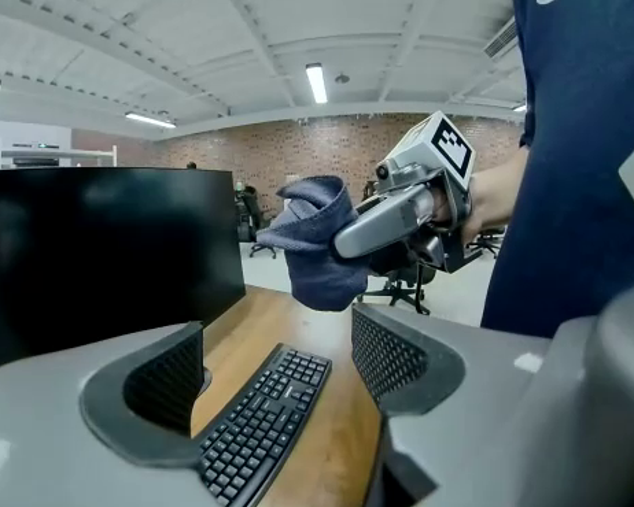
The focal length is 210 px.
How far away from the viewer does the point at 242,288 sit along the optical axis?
0.571 metres

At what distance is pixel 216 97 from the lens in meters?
2.895

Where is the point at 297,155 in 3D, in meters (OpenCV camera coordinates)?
(-0.351, -1.934, 3.754)

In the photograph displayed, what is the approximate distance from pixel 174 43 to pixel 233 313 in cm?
294.2

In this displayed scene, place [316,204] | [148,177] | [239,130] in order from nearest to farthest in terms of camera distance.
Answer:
1. [316,204]
2. [148,177]
3. [239,130]

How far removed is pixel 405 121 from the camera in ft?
11.214

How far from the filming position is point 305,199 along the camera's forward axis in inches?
6.91

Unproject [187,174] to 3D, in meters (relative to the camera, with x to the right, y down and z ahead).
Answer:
(-0.259, -0.153, 0.339)

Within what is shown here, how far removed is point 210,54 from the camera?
5.282ft

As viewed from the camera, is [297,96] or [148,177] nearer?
[148,177]

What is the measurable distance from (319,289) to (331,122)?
4.214 m

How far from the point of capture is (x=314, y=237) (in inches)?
6.65

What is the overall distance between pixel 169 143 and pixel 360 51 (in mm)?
4775

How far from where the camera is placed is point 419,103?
10.692ft

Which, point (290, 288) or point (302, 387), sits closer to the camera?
point (302, 387)

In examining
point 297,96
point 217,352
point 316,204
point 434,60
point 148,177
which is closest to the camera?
point 316,204

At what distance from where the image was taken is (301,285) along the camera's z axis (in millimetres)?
197

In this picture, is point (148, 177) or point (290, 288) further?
point (290, 288)

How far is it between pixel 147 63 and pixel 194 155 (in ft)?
8.725

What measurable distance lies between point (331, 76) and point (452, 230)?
359.5cm

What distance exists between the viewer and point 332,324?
62.8 cm

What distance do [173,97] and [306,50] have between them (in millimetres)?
2633

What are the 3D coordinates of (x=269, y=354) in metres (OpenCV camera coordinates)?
(-0.105, 0.246, 0.478)
